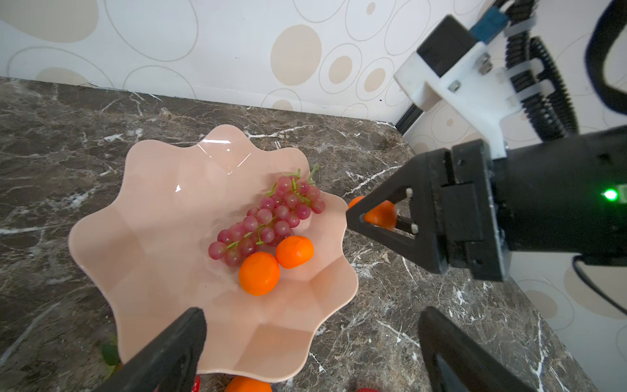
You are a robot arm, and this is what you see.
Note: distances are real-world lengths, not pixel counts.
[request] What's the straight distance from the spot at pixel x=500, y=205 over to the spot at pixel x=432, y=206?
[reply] 3.3 centimetres
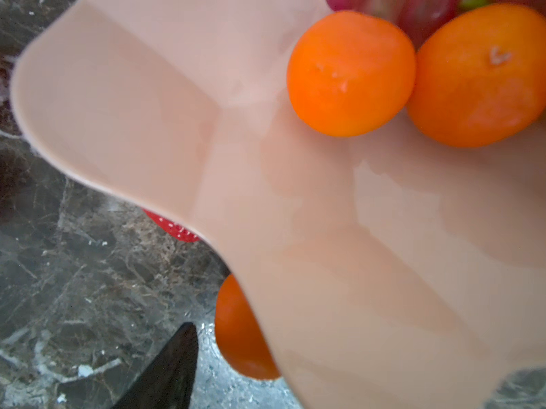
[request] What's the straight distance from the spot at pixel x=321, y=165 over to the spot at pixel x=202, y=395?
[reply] 12.7 centimetres
